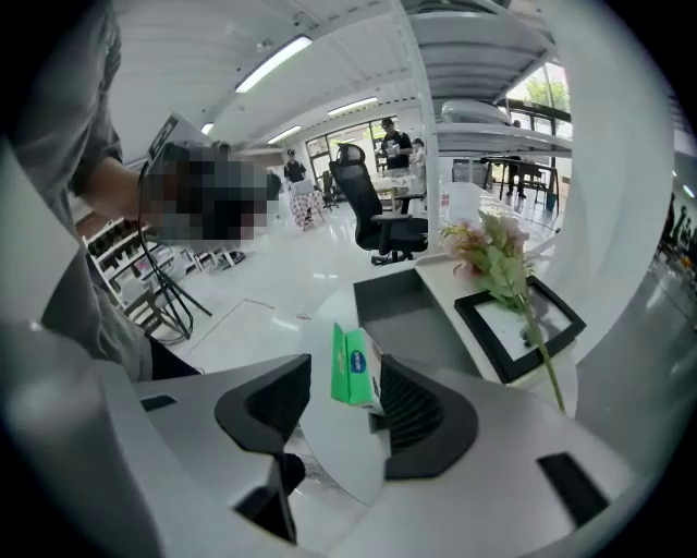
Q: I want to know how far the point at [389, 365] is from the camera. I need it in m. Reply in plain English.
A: The camera is separated from the point at [389, 365] by 0.08m.
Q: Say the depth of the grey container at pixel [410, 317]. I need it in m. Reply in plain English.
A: The z-distance from the camera to the grey container at pixel [410, 317] is 0.28m.
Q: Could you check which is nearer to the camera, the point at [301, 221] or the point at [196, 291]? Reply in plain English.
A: From the camera's viewpoint, the closer of the point at [301, 221] and the point at [196, 291] is the point at [196, 291].
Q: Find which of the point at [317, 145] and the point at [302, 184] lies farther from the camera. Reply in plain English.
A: Comparing the point at [302, 184] and the point at [317, 145], the more distant object is the point at [317, 145].
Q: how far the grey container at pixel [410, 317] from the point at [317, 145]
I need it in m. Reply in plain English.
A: Between the grey container at pixel [410, 317] and the point at [317, 145], the distance is 5.83m.
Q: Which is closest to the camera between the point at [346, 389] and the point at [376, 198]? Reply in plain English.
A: Comparing the point at [346, 389] with the point at [376, 198], the nearer to the camera is the point at [346, 389].
